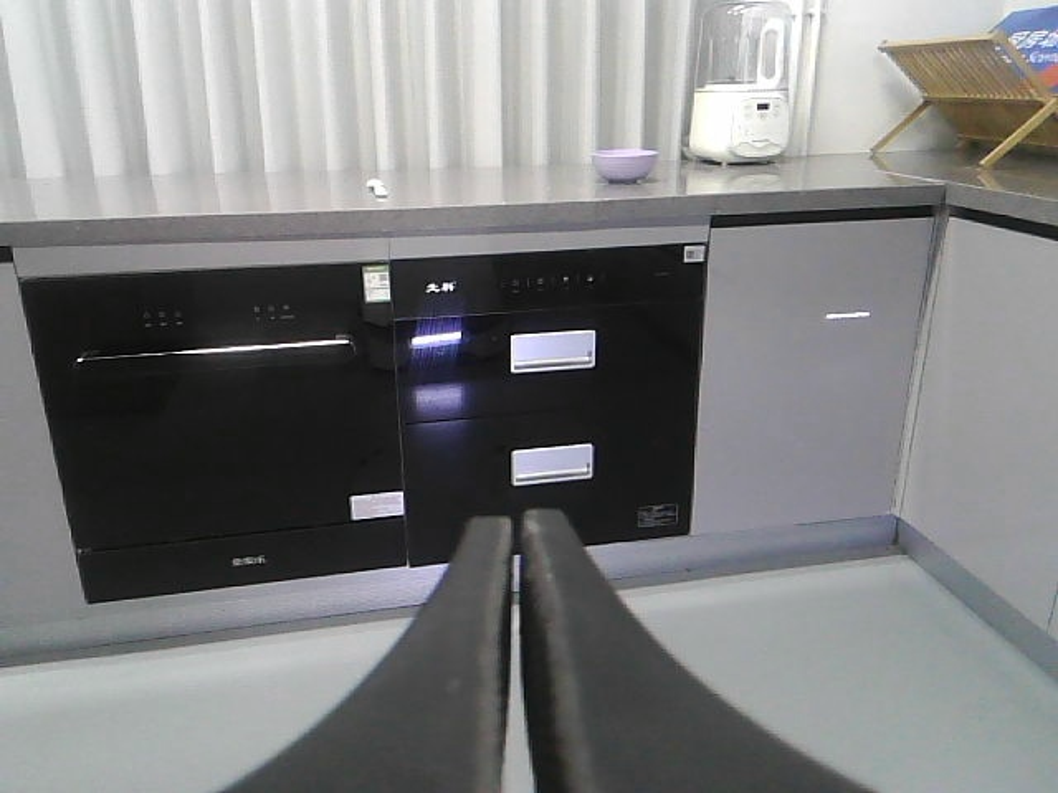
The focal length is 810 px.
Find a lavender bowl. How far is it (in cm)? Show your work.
Pixel: (625, 166)
Endpoints: (594, 166), (655, 166)
Span in pixels = 655 - 594 = 61 px
Physical span ~ 11.9 cm
Depth = focal length * physical span / span in pixels = 810 * 11.9 / 61 = 158.0 cm
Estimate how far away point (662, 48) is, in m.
2.002
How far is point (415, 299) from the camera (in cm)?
142.6
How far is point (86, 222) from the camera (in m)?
1.286
